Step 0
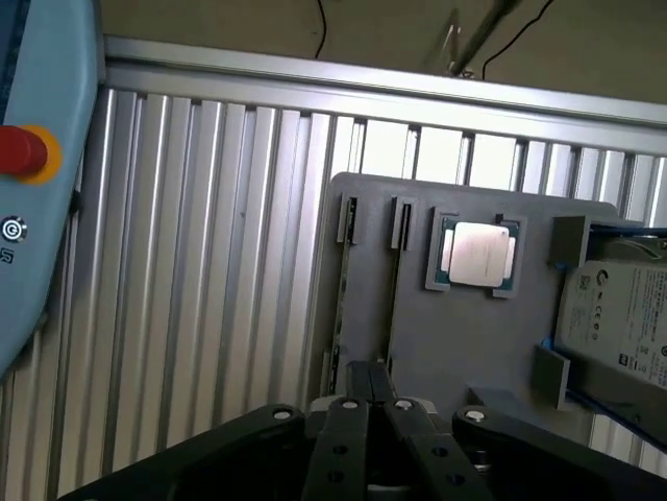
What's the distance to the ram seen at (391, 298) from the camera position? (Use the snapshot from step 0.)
about 29.3 cm

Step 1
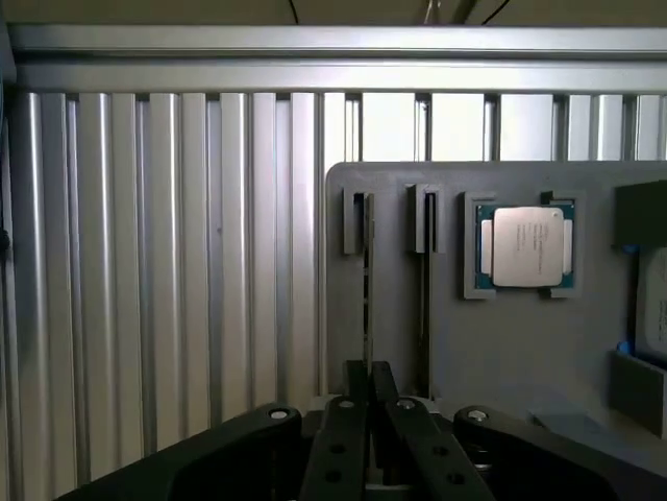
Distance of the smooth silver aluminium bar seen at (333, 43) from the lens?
about 23.0 cm

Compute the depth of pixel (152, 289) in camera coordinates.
about 23.9 cm

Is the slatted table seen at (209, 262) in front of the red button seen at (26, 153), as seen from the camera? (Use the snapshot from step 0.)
nope

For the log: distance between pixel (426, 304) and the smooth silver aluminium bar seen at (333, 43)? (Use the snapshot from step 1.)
about 15.4 cm

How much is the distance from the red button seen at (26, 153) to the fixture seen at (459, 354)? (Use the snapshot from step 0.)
about 30.8 cm

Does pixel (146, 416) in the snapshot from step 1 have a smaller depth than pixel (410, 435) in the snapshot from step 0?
nope

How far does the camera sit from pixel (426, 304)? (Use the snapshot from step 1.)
about 22.3 cm

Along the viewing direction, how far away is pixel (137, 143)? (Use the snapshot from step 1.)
about 23.4 cm

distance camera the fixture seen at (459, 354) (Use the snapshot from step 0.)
about 29.6 cm

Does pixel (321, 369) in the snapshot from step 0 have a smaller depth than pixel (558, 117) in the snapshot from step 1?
nope

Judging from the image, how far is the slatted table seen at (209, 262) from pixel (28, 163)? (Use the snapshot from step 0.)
about 12.4 cm

